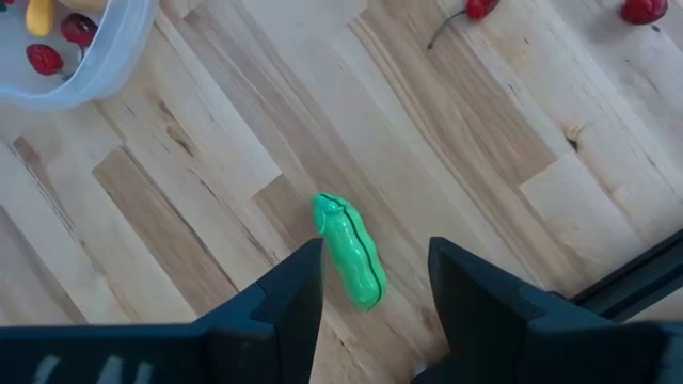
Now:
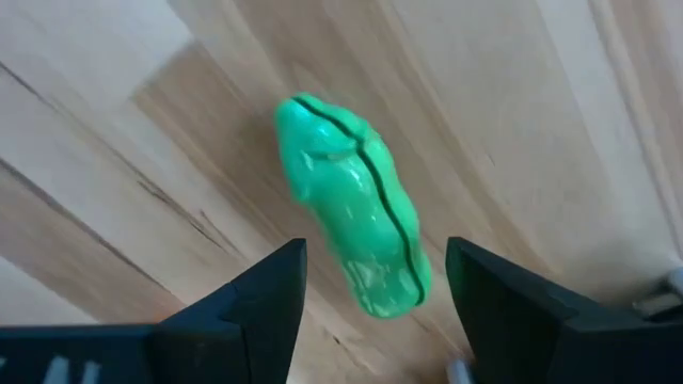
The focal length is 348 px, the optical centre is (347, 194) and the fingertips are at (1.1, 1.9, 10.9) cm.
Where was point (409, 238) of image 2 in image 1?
[369, 253]
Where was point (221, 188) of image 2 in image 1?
[286, 241]
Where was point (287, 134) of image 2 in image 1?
[316, 208]
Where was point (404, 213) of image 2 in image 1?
[366, 241]
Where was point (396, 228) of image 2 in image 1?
[363, 249]
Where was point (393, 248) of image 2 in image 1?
[362, 259]
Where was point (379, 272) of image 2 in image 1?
[357, 275]
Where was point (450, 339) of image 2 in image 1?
[413, 343]
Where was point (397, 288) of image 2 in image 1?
[366, 285]
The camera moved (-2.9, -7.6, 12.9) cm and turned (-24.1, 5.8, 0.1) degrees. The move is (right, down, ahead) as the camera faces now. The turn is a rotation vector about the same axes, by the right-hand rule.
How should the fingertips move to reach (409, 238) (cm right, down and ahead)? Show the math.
Same point in image 1: (369, 253)
Lens distortion: small
Without the rotation = (369, 253) rotated by (24.1, -5.8, -0.1) degrees = (333, 104)
Shift in y = 104 - 238 = -134 px
Pixels from centre = 104 - 194 = -90 px
Depth = (focal length · move down - pixels from centre · move ahead) / shift = (348 · (-7.6) - (-90) · 12.9) / (-134) = (-2644.8 - (-1161)) / (-134) = -1483.8 / (-134) = 11.1 cm
Right of the camera = (x - centre x) · depth / focal length = (409 - 347) · 11.1 / 348 = 2.0 cm
Down from the camera = (y - centre y) · depth / focal length = (238 - 194) · 11.1 / 348 = 1.4 cm
Offset = (right, down, depth) - fingertips = (2.0, 1.4, 11.1) - (1.1, 1.9, 10.9) = (0.9, -0.5, 0.2) cm
Is that point where the fingertips would close? yes
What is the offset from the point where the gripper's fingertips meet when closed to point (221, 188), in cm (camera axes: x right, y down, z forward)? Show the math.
Same point in image 1: (286, 241)
Lens distortion: small
Without the rotation = (286, 241) rotated by (24.1, -5.8, -0.1) degrees = (246, 91)
Shift in y = 91 - 188 = -97 px
Pixels from centre = 91 - 194 = -103 px
Depth = (focal length · move down - pixels from centre · move ahead) / shift = (348 · (-7.6) - (-103) · 12.9) / (-97) = (-2644.8 - (-1328.7)) / (-97) = -1316.1 / (-97) = 13.6 cm
Right of the camera = (x - centre x) · depth / focal length = (221 - 347) · 13.6 / 348 = -4.9 cm
Down from the camera = (y - centre y) · depth / focal length = (188 - 194) · 13.6 / 348 = -0.2 cm
Offset = (right, down, depth) - fingertips = (-4.9, -0.2, 13.6) - (1.1, 1.9, 10.9) = (-6.0, -2.1, 2.7) cm
Is that point where the fingertips would close? no
